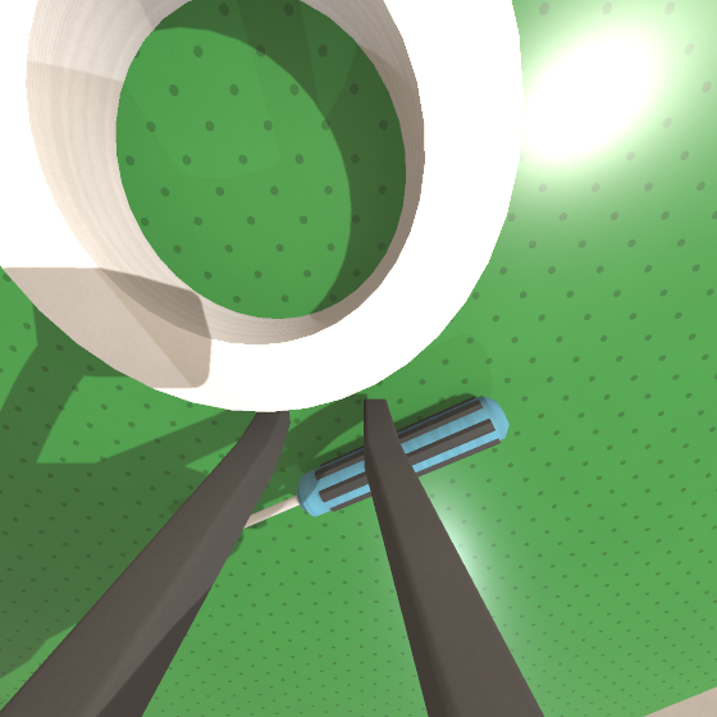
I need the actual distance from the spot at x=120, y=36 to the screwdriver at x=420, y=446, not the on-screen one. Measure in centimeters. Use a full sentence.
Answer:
A straight line from the spot at x=120, y=36 to the screwdriver at x=420, y=446 would be 13 cm long.
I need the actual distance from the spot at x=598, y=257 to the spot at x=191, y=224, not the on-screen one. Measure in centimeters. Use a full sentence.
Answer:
A straight line from the spot at x=598, y=257 to the spot at x=191, y=224 would be 12 cm long.
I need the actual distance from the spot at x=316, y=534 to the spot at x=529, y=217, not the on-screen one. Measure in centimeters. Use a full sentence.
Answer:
A straight line from the spot at x=316, y=534 to the spot at x=529, y=217 would be 14 cm long.
